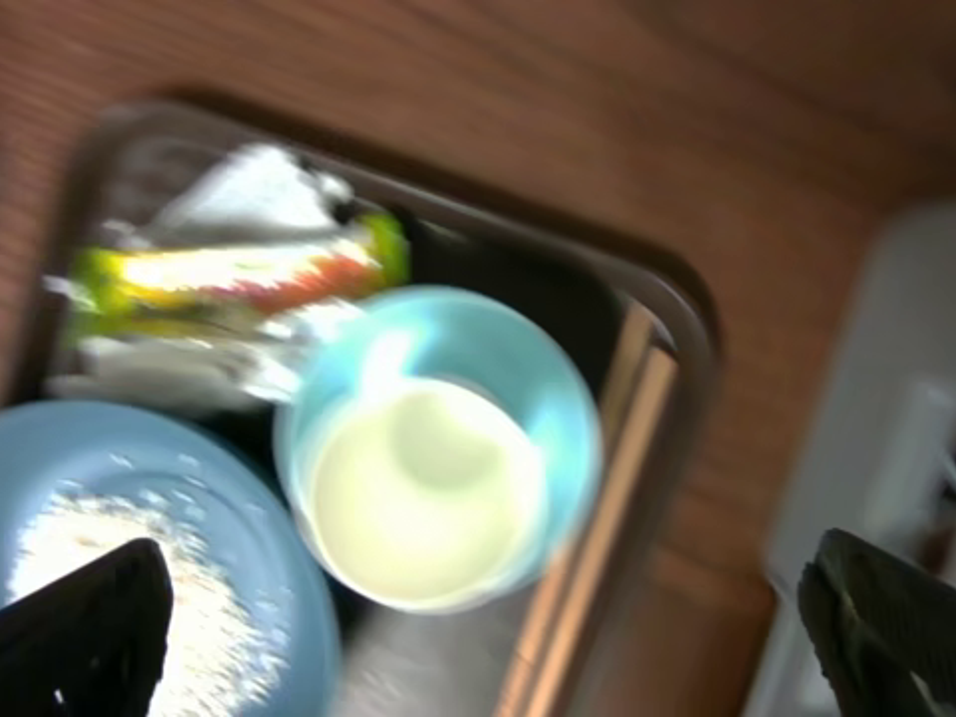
the light-blue bowl at (435, 331) side relative to gripper (left/right) = left
